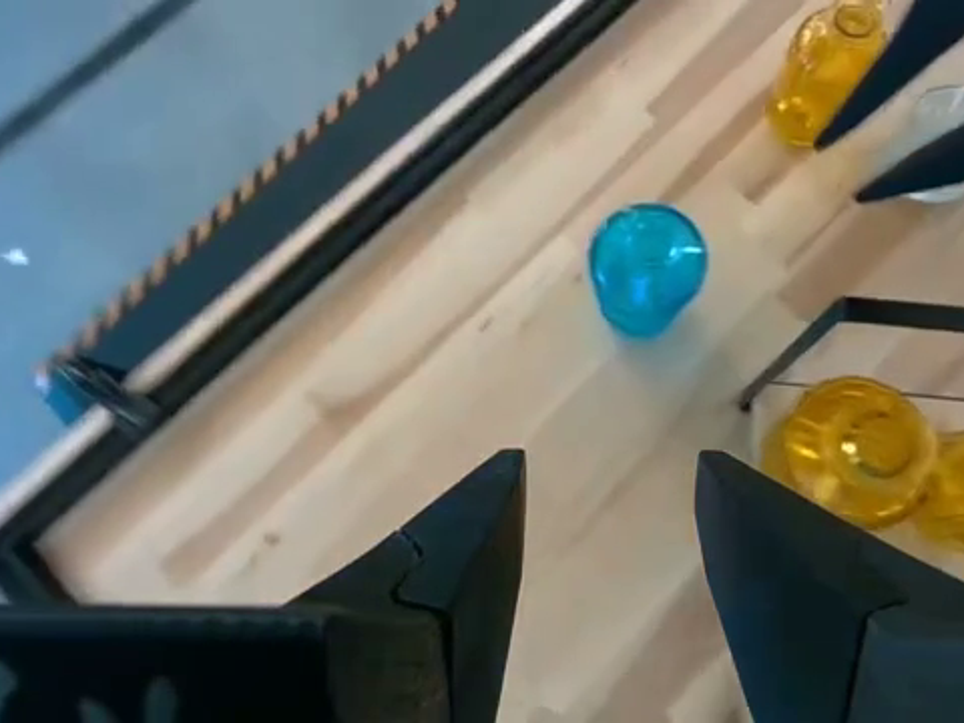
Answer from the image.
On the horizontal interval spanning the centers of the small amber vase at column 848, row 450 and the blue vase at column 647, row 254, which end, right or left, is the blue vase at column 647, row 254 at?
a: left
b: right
a
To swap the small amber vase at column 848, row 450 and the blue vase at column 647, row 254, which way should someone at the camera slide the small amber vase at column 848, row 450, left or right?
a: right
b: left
b
